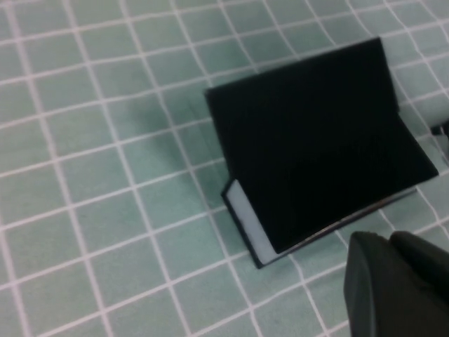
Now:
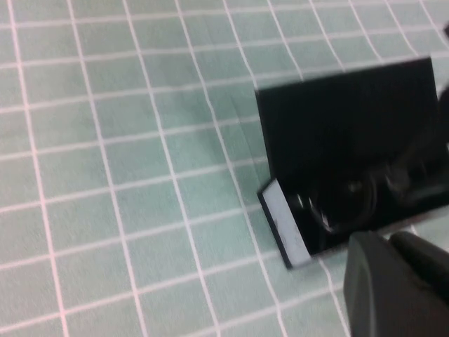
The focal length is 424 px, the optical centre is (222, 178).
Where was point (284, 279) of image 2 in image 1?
[255, 279]
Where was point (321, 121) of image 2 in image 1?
[275, 116]
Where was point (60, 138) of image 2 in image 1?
[12, 161]
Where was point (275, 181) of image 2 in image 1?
[235, 181]
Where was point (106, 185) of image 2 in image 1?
[64, 205]
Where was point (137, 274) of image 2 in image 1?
[103, 292]
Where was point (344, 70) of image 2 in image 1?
[298, 59]
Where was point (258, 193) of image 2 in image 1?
[222, 194]
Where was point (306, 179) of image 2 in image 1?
[266, 176]
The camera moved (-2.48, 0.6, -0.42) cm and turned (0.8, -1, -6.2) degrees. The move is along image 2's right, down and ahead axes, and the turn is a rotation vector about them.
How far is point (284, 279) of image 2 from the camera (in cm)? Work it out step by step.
In image 1: (255, 279)
Lens distortion: small
Without the rotation = (255, 279) rotated by (-0.8, 1, 6.2) degrees = (251, 289)
Shift in x = 251 - 284 = -33 px
Pixels from centre = 251 - 222 = 29 px
Depth = (focal length · move right - pixels from centre · move ahead) / shift = (424 · (-2.48) - 29 · (-0.42)) / (-33) = (-1051.52 - (-12.18)) / (-33) = -1039.34 / (-33) = 31.5 cm
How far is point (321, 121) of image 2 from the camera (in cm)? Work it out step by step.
In image 1: (275, 116)
Lens distortion: small
Without the rotation = (275, 116) rotated by (-0.8, 1, 6.2) degrees = (288, 128)
Shift in x = 288 - 321 = -33 px
Pixels from centre = 288 - 222 = 66 px
Depth = (focal length · move right - pixels from centre · move ahead) / shift = (424 · (-2.48) - 66 · (-0.42)) / (-33) = (-1051.52 - (-27.72)) / (-33) = -1023.8 / (-33) = 31.0 cm
